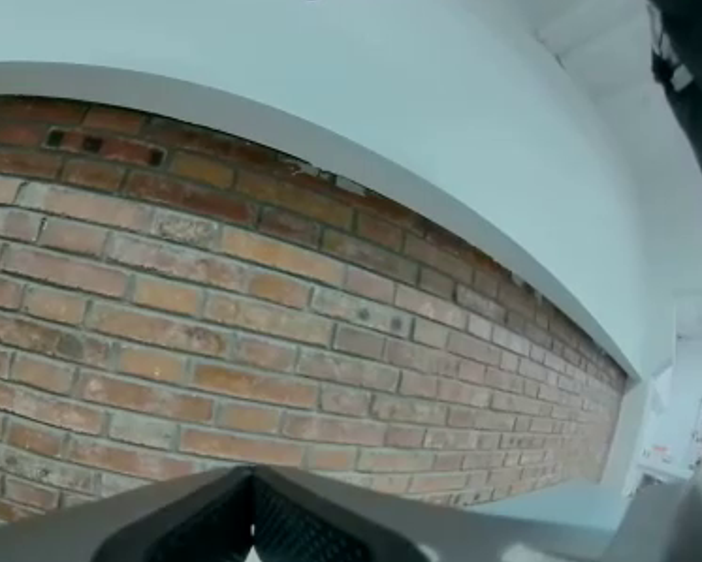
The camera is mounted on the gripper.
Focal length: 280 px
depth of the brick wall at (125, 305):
13.1 inches
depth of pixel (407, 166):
18.3 inches
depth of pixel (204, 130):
17.2 inches
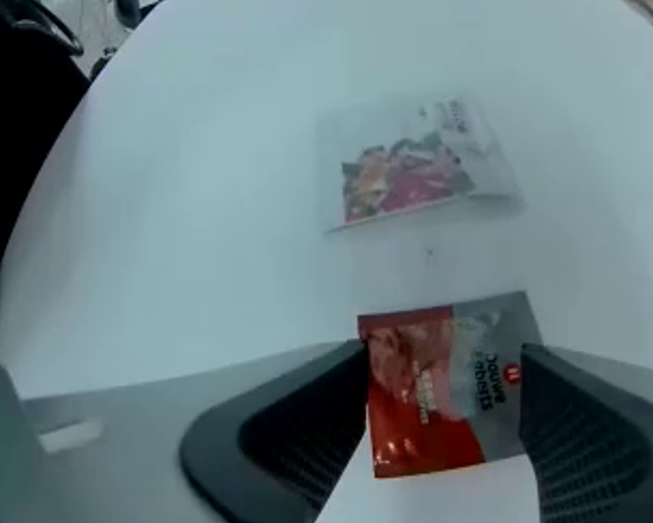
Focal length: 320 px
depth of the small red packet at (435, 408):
4.1 inches
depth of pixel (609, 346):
3.9 inches
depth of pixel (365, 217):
6.0 inches
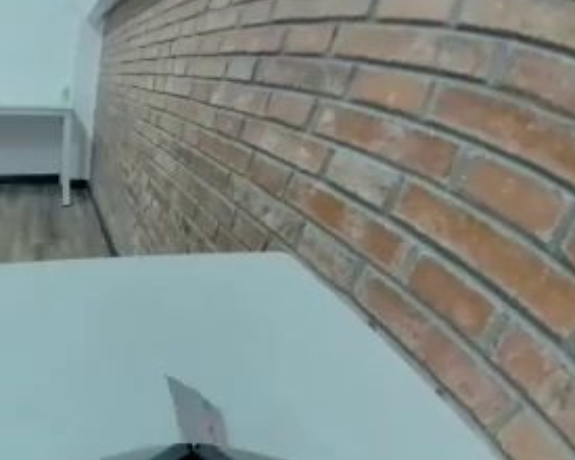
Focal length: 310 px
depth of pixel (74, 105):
80.9 inches
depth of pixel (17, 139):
76.3 inches
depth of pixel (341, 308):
16.3 inches
